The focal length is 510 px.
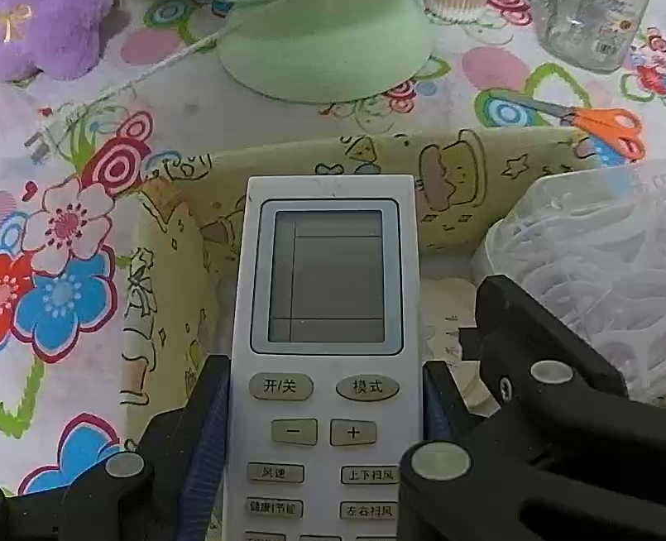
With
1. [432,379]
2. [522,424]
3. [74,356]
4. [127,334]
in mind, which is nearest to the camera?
[522,424]

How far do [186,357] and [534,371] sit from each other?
0.153 m

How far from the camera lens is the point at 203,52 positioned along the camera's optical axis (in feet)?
1.239

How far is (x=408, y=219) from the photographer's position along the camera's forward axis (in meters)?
0.123

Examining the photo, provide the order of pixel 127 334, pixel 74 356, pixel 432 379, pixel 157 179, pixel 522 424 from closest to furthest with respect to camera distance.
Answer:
pixel 522 424 < pixel 432 379 < pixel 127 334 < pixel 157 179 < pixel 74 356

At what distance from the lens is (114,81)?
366 millimetres

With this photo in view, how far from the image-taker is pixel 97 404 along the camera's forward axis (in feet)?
0.805

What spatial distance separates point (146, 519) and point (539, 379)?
64mm

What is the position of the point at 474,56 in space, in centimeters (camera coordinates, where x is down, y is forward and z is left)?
(-16.9, 36.8, -11.4)

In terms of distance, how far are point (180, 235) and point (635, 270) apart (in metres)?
0.172

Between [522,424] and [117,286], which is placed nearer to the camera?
[522,424]

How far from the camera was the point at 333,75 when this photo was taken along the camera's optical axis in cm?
34.3

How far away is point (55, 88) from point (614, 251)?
0.428m

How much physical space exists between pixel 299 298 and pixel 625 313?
0.080 m

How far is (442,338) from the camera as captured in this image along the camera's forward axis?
24.2 cm

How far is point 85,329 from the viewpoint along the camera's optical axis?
26.6cm

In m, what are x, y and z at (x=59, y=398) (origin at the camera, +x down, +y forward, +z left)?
(0.073, 0.246, 0.150)

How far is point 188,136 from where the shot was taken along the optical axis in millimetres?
333

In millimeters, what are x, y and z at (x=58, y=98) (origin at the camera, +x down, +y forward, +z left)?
(-140, 362, 230)

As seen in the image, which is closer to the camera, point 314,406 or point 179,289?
point 314,406

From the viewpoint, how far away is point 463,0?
0.374 meters

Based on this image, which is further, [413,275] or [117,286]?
[117,286]

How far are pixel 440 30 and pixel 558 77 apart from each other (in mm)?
106
